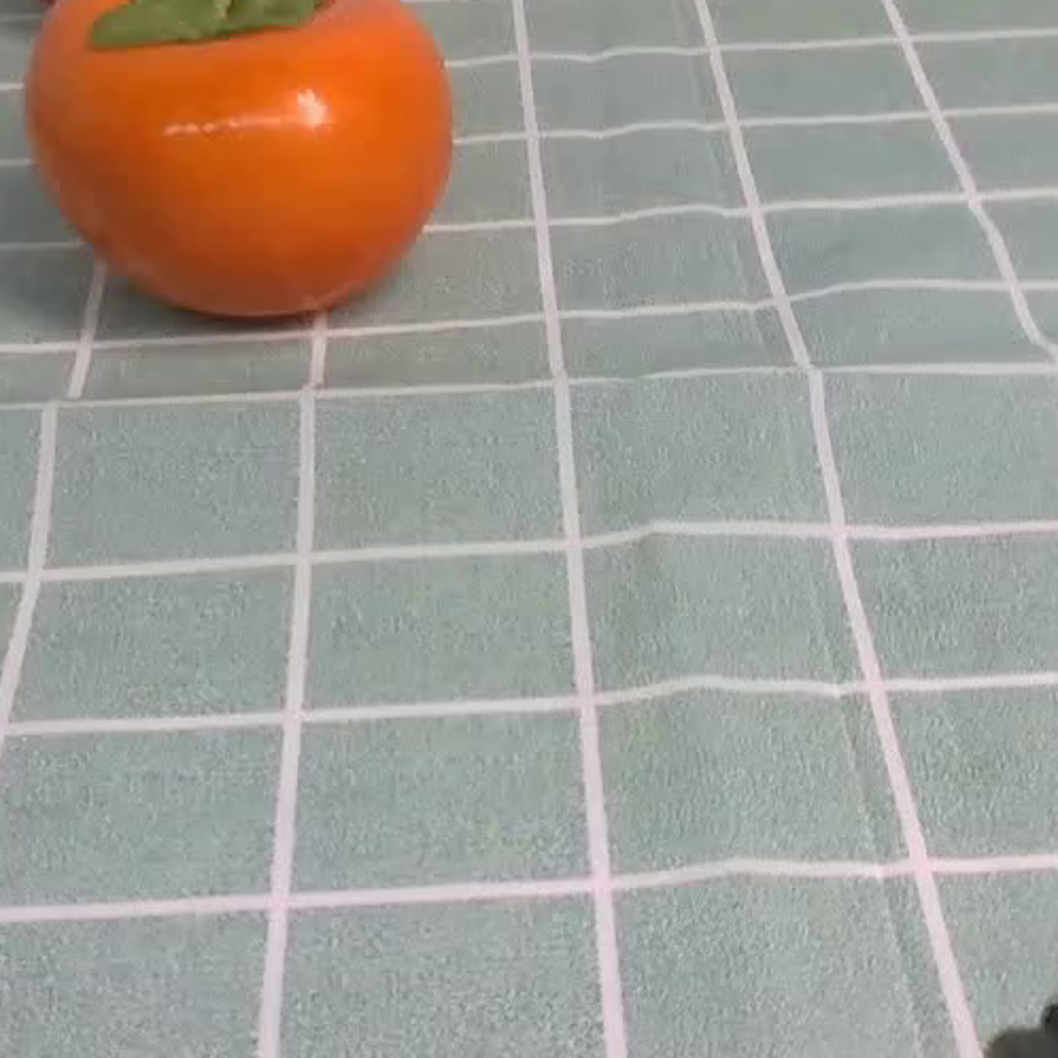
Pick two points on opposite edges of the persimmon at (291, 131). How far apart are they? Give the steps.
Actual size ≈ 8.2 cm
Edge pixels: (28, 131), (451, 131)
Apparent size = 451 − 28 = 423 px
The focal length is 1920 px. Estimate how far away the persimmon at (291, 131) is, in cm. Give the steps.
Distance = focal length × actual size ÷ apparent size = 1920 × 8.2 ÷ 423 = 37.2 cm
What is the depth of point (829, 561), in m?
0.34
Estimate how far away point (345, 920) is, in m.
0.28
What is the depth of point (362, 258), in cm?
38.3
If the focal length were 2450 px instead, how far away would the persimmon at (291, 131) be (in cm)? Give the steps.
Distance = focal length × actual size ÷ apparent size = 2450 × 8.2 ÷ 423 = 47.5 cm
